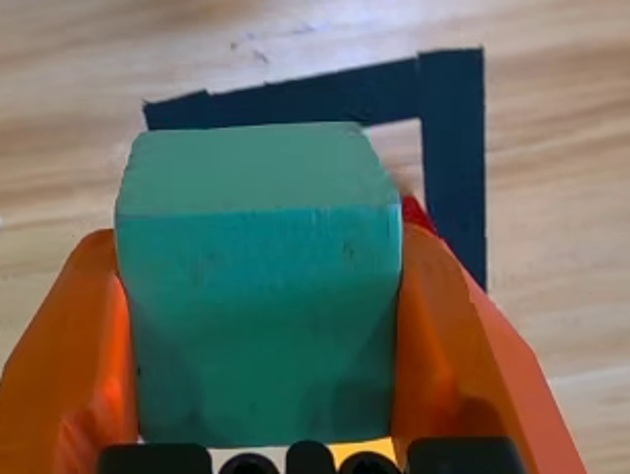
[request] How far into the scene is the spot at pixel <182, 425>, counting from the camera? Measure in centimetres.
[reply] 12.3
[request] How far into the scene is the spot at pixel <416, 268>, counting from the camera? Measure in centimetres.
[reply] 12.2
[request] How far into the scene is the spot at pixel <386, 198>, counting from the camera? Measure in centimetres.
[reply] 11.5
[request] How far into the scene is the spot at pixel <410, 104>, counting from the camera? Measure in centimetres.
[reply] 25.2
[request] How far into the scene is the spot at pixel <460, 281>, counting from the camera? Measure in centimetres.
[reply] 11.9
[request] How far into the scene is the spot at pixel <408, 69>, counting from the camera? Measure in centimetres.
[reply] 24.6
